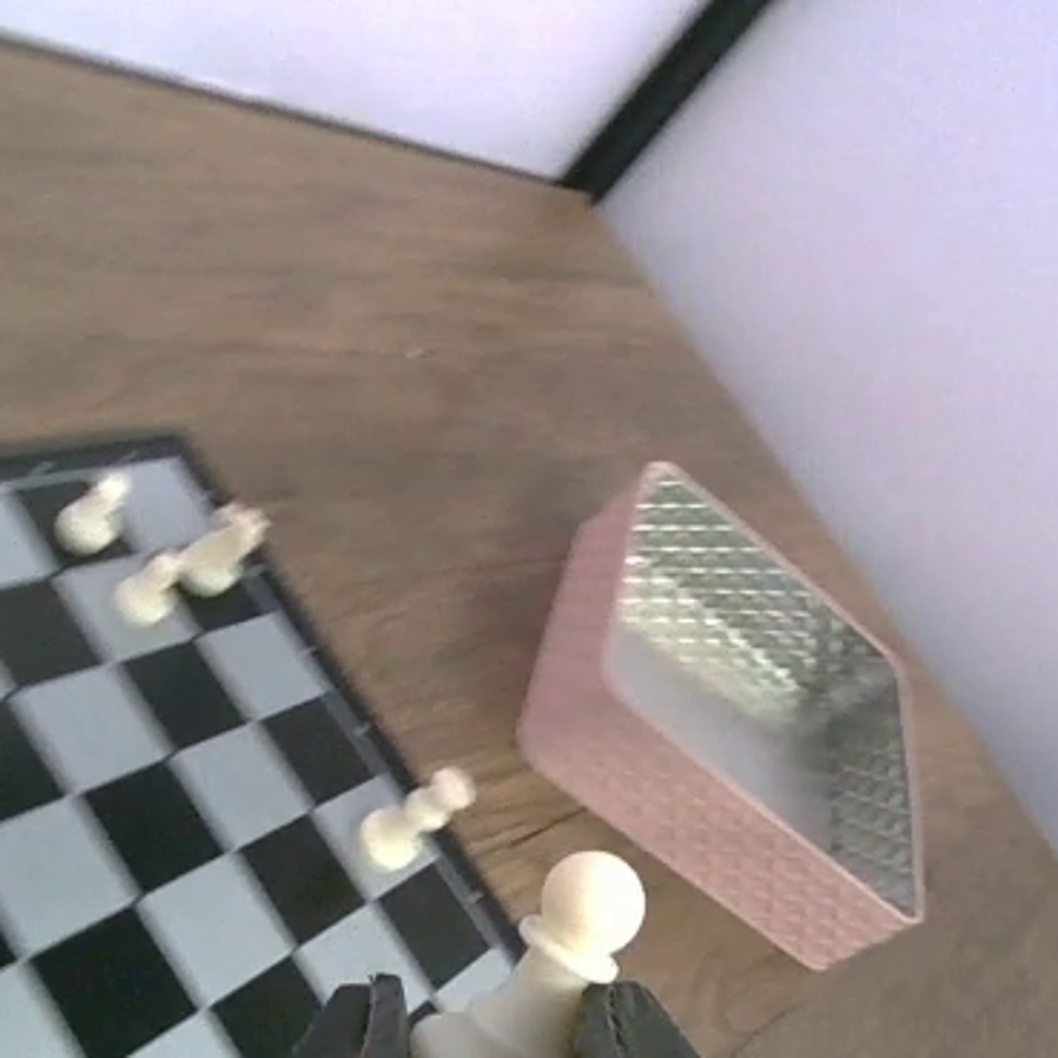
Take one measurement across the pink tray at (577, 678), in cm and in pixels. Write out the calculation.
Actual size ≈ 19.5 cm
Edges: (563, 581), (925, 882)
Size in the image = √((925 - 563)² + (882 - 581)²) = 471 px
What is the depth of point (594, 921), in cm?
8.7
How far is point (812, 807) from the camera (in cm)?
53.8
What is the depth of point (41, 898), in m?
0.27
